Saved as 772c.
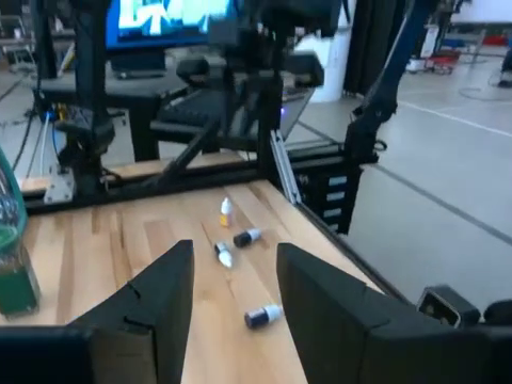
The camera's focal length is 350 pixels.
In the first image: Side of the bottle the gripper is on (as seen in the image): right
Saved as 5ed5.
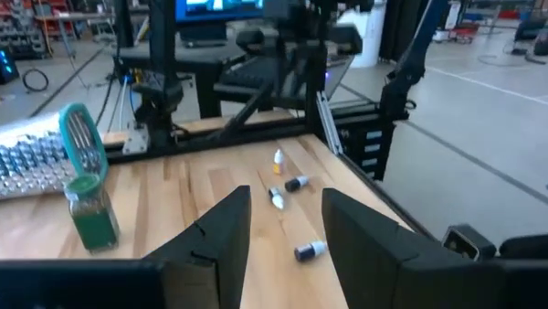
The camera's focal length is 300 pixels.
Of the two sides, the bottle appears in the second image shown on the left.
